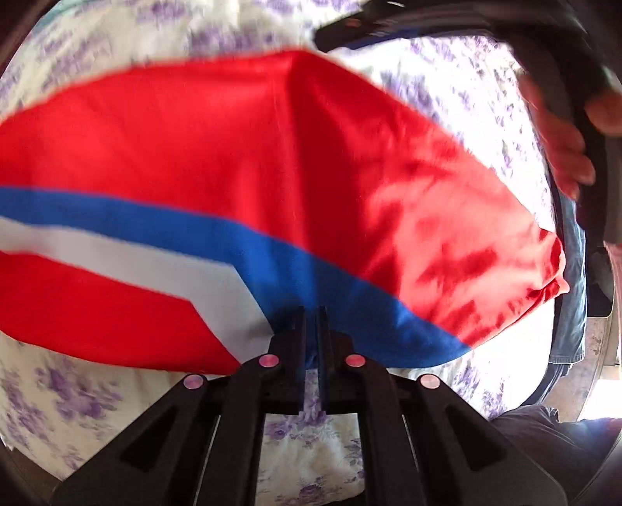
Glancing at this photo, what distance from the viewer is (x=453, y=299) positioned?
155mm

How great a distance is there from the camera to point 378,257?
0.129m

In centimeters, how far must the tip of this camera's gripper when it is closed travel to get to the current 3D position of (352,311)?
2.4

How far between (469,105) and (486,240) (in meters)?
0.165

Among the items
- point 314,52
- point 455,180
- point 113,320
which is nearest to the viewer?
point 113,320

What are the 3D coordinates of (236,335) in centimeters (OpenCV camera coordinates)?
(-3.6, 3.9, 11.0)

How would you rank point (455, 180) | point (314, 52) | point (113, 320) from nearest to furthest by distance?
point (113, 320)
point (314, 52)
point (455, 180)

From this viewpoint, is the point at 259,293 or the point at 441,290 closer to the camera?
the point at 259,293

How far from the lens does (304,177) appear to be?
0.121m

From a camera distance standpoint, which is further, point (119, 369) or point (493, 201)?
point (493, 201)

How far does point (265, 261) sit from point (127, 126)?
0.112 m

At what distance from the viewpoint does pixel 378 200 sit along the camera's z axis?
0.130 meters

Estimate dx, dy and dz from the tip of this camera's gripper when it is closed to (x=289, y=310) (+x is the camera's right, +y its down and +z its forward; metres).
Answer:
(-0.009, -0.007, -0.013)

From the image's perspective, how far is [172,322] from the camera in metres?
0.098

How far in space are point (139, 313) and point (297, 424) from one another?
111mm

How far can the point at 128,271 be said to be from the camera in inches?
3.51

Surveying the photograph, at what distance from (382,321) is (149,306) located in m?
0.125

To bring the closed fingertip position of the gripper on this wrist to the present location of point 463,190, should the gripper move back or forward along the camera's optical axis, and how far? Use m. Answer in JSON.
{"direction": "forward", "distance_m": 0.027}

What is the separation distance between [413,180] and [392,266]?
0.195ft

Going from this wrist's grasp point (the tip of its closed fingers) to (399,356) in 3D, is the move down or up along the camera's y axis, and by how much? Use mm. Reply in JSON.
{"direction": "down", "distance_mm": 30}

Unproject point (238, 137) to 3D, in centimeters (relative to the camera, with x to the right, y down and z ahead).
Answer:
(-3.7, -6.1, 11.0)

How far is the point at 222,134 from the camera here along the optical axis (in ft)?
0.351

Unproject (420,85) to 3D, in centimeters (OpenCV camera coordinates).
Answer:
(10.5, -16.1, 16.5)

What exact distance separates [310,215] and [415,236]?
6.9cm

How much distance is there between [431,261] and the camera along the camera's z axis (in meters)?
0.147

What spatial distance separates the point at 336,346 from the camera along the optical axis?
87 millimetres
